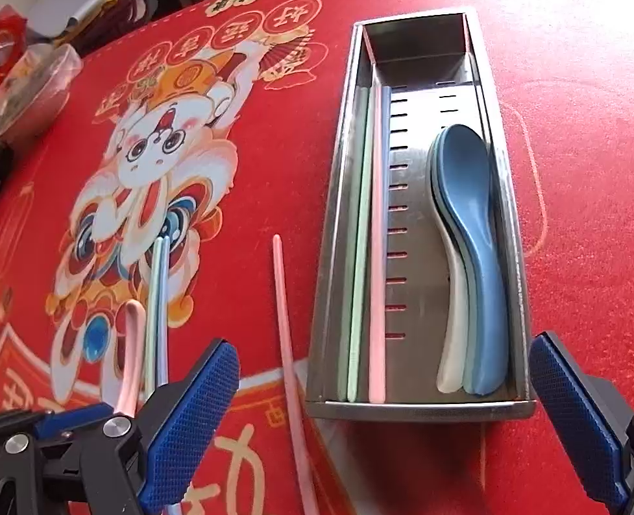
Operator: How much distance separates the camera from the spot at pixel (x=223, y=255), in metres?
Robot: Somewhere near 0.273 metres.
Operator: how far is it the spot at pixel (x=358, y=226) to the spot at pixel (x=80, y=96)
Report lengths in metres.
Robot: Roughly 0.561 metres in a straight line.
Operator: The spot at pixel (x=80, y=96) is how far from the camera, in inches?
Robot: It's roughly 20.8 inches from the lens.
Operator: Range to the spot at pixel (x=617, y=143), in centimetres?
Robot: Roughly 20.4 centimetres.
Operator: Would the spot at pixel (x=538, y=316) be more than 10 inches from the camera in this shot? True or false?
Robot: false
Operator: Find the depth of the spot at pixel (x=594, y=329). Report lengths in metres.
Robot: Its depth is about 0.169 metres.
